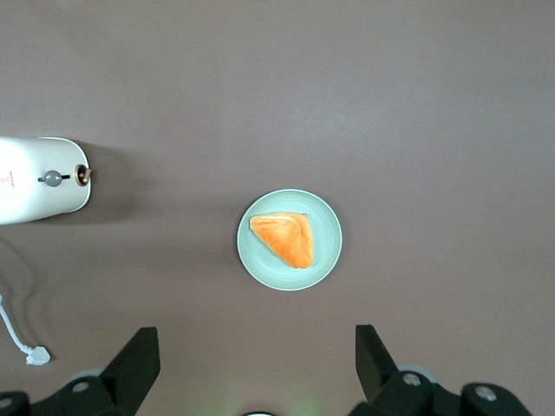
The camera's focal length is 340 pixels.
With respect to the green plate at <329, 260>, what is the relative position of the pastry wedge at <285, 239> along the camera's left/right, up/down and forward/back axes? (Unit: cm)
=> 8.5 cm to the left; 4.4 cm up; 3.6 cm back
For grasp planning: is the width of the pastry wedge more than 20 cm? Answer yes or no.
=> no
